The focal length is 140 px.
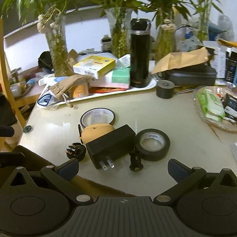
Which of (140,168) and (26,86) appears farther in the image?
(26,86)

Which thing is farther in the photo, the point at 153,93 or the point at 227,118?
the point at 153,93

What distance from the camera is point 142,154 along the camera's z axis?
0.801 feet

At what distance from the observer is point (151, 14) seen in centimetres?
80.3

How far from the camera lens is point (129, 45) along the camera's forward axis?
496 mm

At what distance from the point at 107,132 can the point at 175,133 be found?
0.524 ft

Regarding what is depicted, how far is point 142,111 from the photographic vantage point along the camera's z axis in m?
0.367

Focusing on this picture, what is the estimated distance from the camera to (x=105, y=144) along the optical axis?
0.717ft

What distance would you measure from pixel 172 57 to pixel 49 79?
1.588 ft

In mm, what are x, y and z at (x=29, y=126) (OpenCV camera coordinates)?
(-264, 21, 342)

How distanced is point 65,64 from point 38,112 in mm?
229

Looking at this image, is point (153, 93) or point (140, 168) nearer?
point (140, 168)

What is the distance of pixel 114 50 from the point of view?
20.16 inches

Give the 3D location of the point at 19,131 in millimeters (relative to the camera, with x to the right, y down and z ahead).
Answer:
(-601, 69, 661)

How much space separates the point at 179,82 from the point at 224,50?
34.1 cm

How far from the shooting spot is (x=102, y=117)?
352 millimetres

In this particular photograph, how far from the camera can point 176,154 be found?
9.97 inches

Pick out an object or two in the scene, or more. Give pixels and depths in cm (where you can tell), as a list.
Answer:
- small black cylinder (165, 89): 39.3 cm
- small black knob (135, 162): 22.9 cm
- brown-rimmed tape ring (97, 116)
- white tray (144, 87): 46.4 cm
- black power adapter (110, 144): 21.8 cm
- black tape roll (152, 144): 27.9 cm
